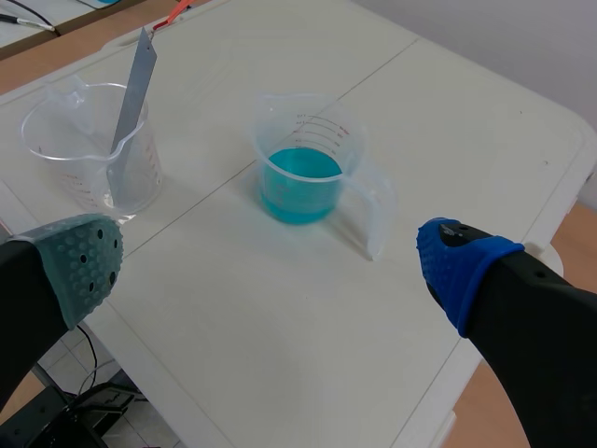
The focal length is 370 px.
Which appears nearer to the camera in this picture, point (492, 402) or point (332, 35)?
point (492, 402)

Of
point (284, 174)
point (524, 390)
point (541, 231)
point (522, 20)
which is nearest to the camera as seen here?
point (524, 390)

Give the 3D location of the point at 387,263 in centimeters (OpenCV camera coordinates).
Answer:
(7.9, 4.0, 34.8)

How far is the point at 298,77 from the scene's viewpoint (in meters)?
0.474

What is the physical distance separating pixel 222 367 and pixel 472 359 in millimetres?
209

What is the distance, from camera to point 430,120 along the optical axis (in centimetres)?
45.5

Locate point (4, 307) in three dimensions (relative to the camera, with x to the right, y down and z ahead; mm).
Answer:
(-61, 18, 74)

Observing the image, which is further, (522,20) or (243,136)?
(522,20)

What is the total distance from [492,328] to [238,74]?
45.7 cm

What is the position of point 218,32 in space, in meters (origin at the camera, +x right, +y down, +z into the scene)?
(-0.119, -0.265, 0.506)

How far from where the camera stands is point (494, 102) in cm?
48.6

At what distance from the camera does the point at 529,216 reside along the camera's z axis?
15.53 inches

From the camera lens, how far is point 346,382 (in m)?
0.290

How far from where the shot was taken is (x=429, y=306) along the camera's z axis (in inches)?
12.97

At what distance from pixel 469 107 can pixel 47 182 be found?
501 mm

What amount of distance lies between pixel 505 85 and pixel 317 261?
0.393m

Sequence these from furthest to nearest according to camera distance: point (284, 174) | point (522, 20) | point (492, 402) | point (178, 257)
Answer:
point (522, 20) > point (492, 402) > point (178, 257) > point (284, 174)

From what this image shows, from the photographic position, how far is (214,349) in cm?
29.4

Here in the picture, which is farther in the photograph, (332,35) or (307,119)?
(332,35)

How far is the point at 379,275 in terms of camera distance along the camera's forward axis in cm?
34.1

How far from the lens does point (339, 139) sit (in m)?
0.339

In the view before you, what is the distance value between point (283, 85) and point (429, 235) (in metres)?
0.403

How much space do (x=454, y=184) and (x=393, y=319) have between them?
0.178 m
